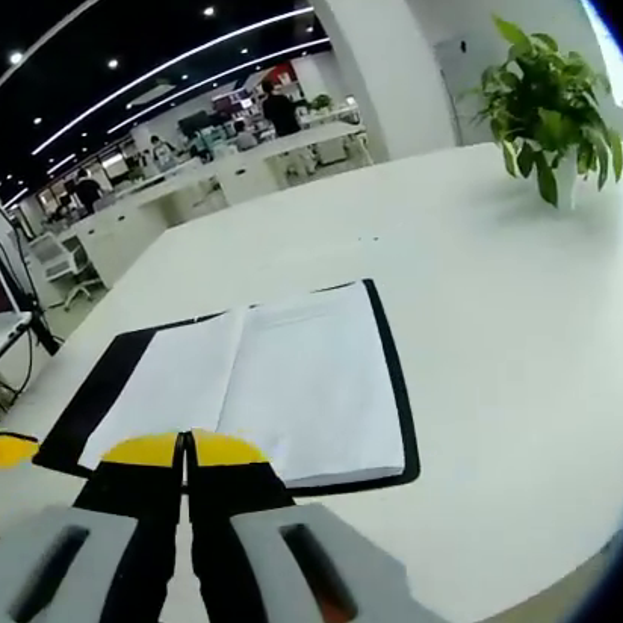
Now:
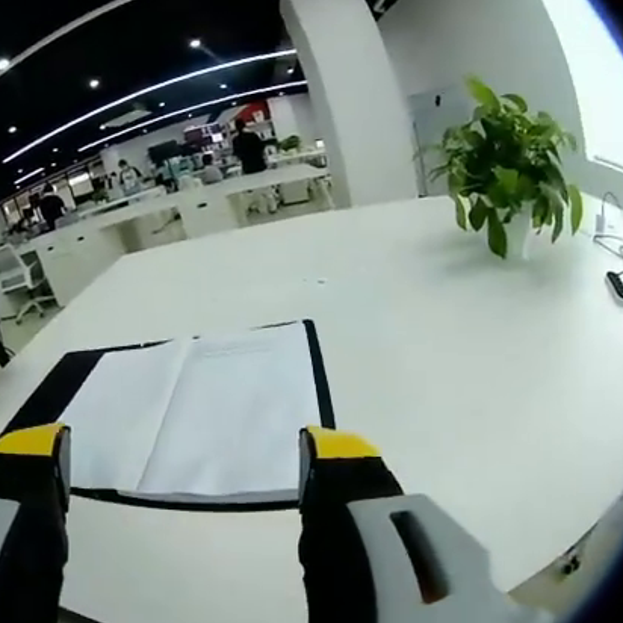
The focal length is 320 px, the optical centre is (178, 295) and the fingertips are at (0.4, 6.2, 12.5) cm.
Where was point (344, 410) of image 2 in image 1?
[413, 373]
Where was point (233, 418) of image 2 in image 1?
[300, 390]
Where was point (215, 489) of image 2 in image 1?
[287, 471]
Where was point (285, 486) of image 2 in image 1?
[365, 465]
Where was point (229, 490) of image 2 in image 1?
[299, 474]
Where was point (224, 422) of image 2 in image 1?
[291, 396]
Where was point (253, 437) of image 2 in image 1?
[324, 410]
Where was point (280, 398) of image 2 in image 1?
[348, 364]
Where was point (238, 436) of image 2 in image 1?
[307, 410]
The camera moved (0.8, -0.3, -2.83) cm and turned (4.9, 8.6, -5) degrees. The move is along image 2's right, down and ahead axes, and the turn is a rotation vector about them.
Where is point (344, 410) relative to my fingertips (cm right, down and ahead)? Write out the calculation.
Same point in image 1: (413, 373)
Lens distortion: too large to triangulate
Depth by eye ≈ 30.5 cm
Right of the camera ≈ 18.4 cm
Down from the camera ≈ 12.8 cm
Offset = (right, down, depth) - fingertips = (18.4, 12.8, 30.5) - (0.4, 6.2, 12.5) = (18.0, 6.6, 18.0) cm
Between the fingers? no
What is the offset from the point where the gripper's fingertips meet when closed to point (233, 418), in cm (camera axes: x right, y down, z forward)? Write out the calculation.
Same point in image 1: (300, 390)
Lens distortion: too large to triangulate
Depth by eye ≈ 34.0 cm
Right of the camera ≈ 6.3 cm
Down from the camera ≈ 13.9 cm
Offset = (right, down, depth) - fingertips = (6.3, 13.9, 34.0) - (0.4, 6.2, 12.5) = (5.9, 7.7, 21.5) cm
Between the fingers? no
